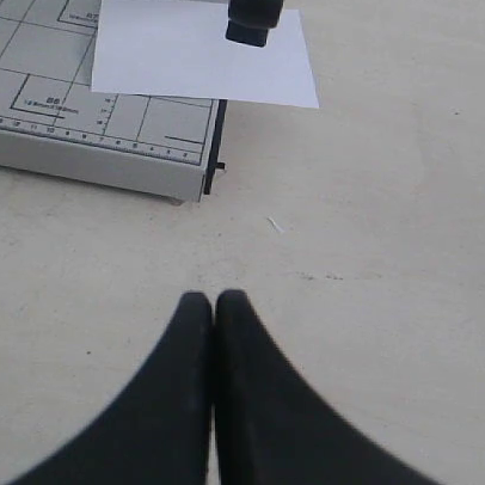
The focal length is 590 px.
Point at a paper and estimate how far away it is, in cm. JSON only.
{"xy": [159, 45], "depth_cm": 41.0}
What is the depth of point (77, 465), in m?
0.062
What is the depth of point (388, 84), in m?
0.476
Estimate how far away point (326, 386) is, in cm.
30.6
